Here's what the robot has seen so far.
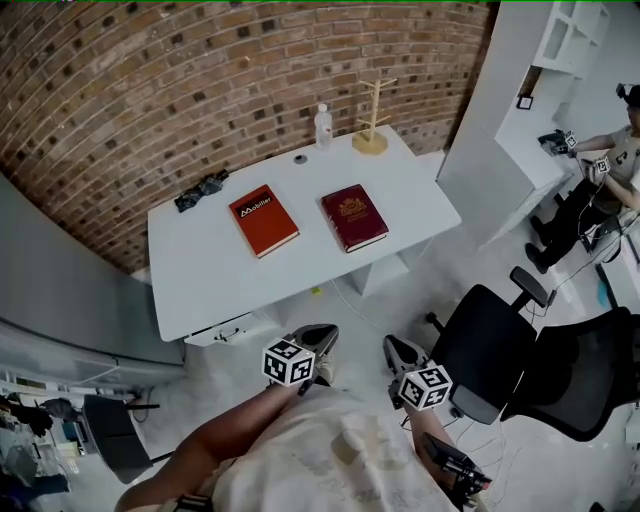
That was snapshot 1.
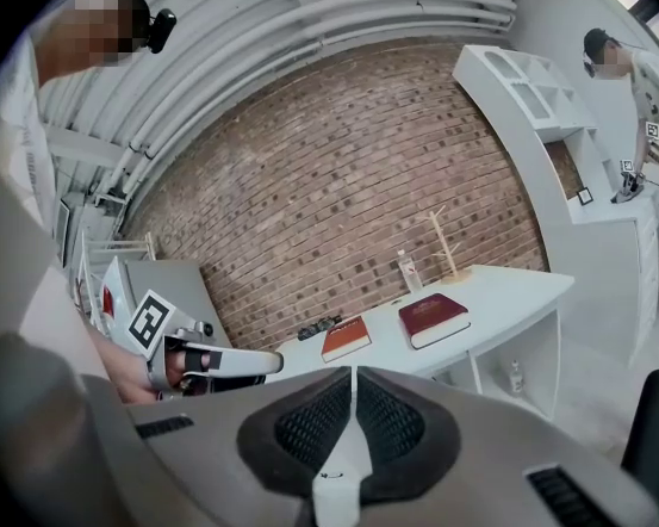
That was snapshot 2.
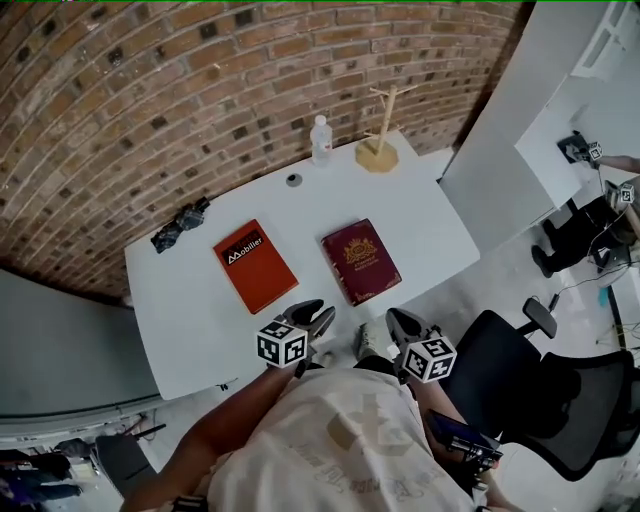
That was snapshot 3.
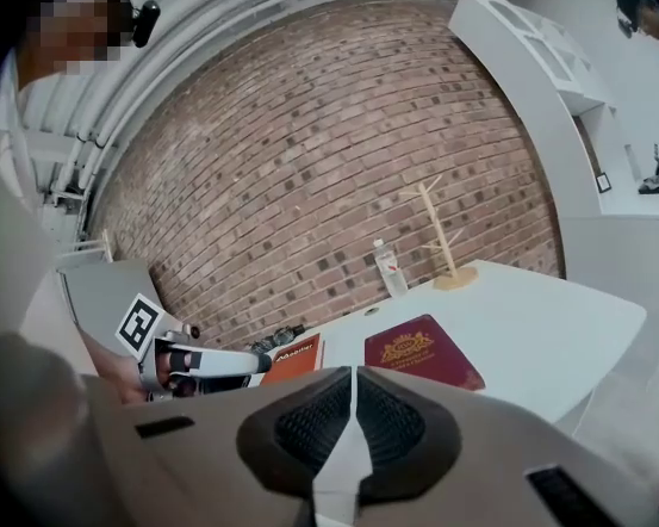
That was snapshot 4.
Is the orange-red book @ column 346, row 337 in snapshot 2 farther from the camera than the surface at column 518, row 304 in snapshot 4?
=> Yes.
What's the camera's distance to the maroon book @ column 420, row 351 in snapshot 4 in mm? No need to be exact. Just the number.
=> 245
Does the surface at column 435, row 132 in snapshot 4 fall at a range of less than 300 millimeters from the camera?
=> No.
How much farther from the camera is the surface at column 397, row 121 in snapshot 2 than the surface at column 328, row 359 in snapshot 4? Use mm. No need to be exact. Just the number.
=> 426
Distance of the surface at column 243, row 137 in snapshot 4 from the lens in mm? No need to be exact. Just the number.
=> 729
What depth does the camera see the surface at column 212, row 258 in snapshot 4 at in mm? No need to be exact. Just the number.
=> 824
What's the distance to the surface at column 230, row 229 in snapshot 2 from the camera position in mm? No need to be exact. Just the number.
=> 1142
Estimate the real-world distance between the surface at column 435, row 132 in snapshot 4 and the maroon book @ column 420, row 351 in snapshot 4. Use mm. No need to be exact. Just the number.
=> 812
